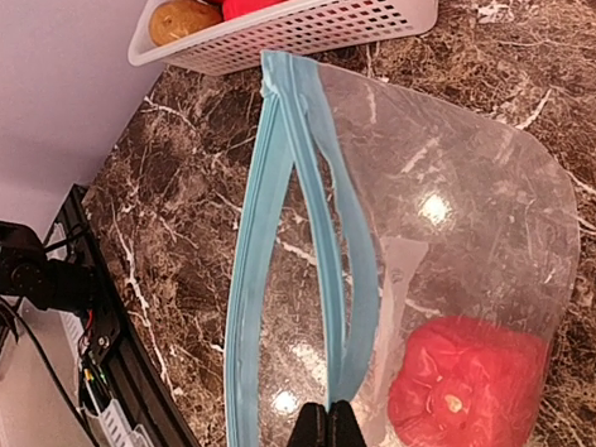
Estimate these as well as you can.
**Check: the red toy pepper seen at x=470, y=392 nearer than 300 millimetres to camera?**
Yes.

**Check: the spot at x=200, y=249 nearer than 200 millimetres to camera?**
No.

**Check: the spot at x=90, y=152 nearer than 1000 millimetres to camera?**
Yes.

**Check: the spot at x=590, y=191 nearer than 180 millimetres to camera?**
No.

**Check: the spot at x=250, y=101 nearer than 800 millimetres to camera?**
Yes.

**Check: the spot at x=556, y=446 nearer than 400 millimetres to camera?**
Yes.

